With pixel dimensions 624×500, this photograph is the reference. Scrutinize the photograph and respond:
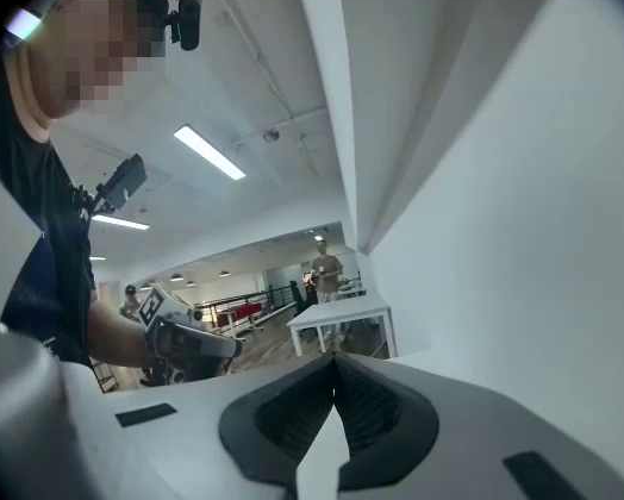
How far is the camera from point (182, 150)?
97.99 inches

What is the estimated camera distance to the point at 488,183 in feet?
0.666

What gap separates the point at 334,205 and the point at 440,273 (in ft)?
10.556

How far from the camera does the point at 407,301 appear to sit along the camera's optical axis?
0.869 m

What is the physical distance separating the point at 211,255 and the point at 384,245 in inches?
166.95

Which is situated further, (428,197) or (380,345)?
(380,345)

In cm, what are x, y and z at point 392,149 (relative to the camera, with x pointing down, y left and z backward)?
(-34.4, -25.9, -53.2)

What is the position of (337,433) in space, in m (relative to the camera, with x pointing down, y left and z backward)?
(0.428, -0.047, -0.294)

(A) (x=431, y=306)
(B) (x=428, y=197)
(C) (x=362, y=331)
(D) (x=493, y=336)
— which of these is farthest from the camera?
(C) (x=362, y=331)

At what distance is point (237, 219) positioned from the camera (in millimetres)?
4101

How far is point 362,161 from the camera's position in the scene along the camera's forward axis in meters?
0.589

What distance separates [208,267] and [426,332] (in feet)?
20.861

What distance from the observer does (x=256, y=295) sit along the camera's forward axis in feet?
16.283

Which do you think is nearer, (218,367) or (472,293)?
(218,367)

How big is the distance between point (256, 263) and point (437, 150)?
5326 millimetres

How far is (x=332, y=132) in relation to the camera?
2.407 meters

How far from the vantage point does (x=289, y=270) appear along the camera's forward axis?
17.083ft

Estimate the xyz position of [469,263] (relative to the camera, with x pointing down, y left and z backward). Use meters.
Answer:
(0.022, -0.330, -0.294)

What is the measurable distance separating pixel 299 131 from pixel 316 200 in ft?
4.837

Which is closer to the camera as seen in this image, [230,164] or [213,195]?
[230,164]

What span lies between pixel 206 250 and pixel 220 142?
2857mm

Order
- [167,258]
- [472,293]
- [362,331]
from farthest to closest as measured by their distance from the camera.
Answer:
1. [167,258]
2. [362,331]
3. [472,293]

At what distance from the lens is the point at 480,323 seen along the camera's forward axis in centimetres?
25.8
